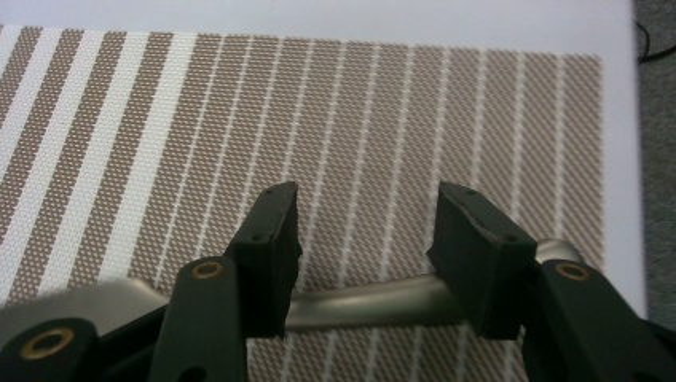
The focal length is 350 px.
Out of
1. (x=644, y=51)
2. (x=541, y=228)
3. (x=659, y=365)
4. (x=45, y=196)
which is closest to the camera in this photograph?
(x=659, y=365)

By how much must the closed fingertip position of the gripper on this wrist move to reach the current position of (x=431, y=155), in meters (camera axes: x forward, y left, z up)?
(0.005, -0.023, 0.019)

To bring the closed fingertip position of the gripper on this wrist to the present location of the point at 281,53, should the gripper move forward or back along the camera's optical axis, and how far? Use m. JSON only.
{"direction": "forward", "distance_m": 0.024}

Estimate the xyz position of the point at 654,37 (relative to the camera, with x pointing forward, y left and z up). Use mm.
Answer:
(768, -705, 341)

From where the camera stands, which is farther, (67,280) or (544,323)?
(67,280)

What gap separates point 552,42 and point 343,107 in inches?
3.05

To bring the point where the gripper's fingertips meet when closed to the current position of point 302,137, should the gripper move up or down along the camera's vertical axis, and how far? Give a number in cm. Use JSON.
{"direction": "up", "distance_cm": 2.6}

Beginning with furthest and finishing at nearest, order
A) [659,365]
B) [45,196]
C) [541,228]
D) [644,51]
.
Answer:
[644,51]
[45,196]
[541,228]
[659,365]

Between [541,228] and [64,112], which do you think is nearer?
[541,228]

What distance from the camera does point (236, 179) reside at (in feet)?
0.412

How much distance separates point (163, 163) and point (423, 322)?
0.108 m

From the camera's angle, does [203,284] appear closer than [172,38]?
Yes

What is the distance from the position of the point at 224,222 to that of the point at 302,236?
0.094 ft

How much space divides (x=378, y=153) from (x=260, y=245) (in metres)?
0.064

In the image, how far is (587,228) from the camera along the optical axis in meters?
0.105

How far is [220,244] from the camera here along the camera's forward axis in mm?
120

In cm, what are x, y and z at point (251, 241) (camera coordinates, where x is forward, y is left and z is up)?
(7.0, 1.7, -1.0)

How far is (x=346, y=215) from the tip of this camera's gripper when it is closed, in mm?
7

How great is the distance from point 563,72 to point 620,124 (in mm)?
25

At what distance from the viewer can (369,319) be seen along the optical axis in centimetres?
10.5

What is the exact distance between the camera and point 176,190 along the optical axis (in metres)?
0.128

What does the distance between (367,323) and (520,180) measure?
2.63 inches

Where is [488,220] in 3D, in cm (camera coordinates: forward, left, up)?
(7.4, -3.3, -0.6)

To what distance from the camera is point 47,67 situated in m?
0.153

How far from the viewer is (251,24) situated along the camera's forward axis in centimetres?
14.3

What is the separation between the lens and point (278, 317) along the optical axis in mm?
74

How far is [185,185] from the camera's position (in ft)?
0.420
